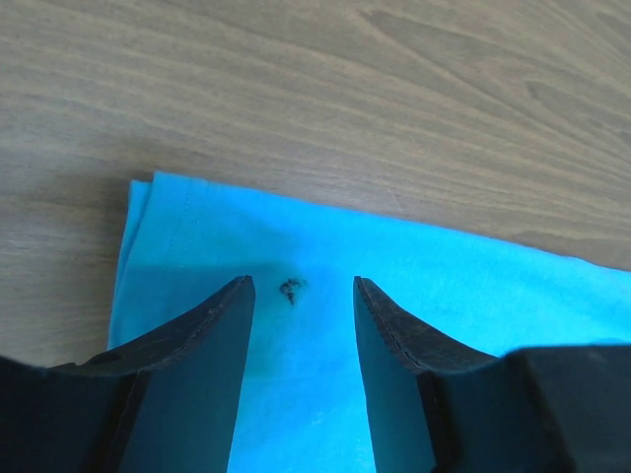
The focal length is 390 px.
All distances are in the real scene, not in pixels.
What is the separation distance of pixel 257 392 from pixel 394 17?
0.188 meters

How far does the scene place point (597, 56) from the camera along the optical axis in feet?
0.879

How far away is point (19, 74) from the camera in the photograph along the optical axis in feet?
0.404

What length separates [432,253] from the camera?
20.3 cm

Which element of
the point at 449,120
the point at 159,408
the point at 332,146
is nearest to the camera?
the point at 159,408

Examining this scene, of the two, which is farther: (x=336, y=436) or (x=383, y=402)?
(x=336, y=436)

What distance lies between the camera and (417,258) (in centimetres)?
19.9

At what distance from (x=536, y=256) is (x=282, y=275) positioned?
0.549 ft

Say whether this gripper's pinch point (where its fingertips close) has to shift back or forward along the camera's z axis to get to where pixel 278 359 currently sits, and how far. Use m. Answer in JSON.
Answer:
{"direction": "forward", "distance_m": 0.021}

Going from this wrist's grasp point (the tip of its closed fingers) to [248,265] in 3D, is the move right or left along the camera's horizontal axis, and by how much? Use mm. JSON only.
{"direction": "left", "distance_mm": 22}

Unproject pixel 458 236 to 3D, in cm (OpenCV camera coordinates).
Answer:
(7.6, -0.3, 20.8)

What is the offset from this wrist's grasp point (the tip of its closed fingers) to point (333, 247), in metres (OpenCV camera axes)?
(0.013, -0.014, 0.027)

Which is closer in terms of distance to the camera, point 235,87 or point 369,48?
point 235,87

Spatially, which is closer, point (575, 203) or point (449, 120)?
point (449, 120)

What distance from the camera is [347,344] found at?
186mm

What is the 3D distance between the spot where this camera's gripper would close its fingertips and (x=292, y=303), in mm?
24

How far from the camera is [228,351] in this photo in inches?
4.29

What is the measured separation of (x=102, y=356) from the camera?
76 millimetres

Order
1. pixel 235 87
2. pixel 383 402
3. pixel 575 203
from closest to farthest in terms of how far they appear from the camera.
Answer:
pixel 383 402 < pixel 235 87 < pixel 575 203

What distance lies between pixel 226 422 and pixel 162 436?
4.6 centimetres

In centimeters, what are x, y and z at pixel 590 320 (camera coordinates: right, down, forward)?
(19.7, 5.7, 27.7)

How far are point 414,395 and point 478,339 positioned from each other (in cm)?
19.0

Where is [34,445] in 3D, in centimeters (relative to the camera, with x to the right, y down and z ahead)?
(-3.0, 2.1, 4.0)

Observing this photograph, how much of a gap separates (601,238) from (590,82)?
4.50 inches

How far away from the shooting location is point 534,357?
0.034m

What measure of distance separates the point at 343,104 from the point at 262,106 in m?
0.040

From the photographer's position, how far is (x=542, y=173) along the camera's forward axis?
0.250 m
